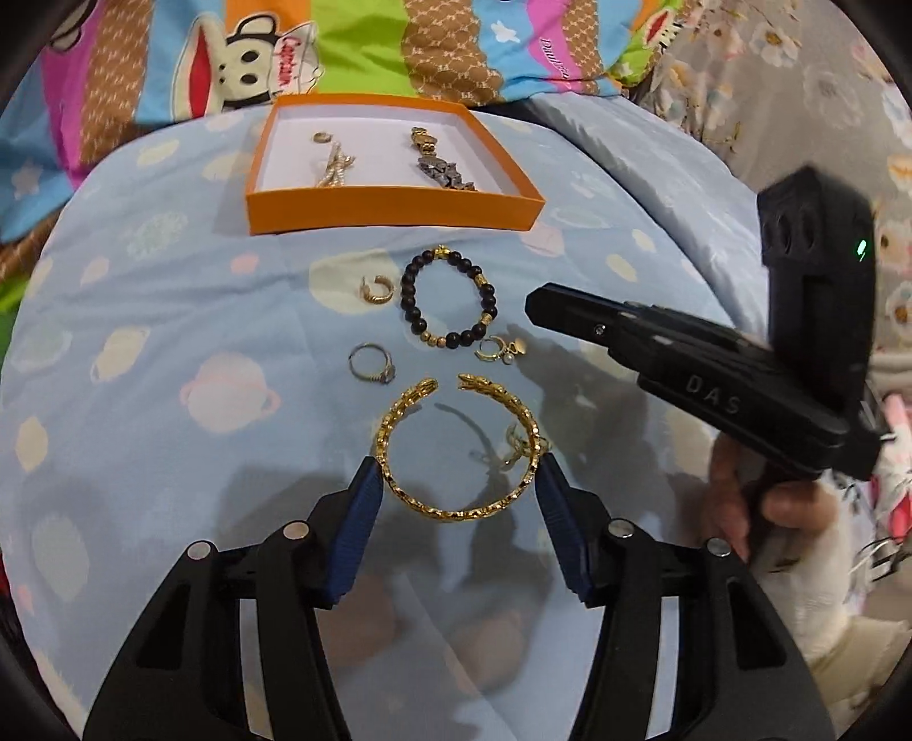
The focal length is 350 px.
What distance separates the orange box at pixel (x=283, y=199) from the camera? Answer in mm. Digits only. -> 168
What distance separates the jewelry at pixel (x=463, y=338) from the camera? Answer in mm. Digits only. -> 185
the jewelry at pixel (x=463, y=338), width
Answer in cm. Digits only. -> 5.7
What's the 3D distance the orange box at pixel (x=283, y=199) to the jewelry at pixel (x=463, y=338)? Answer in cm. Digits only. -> 13.4
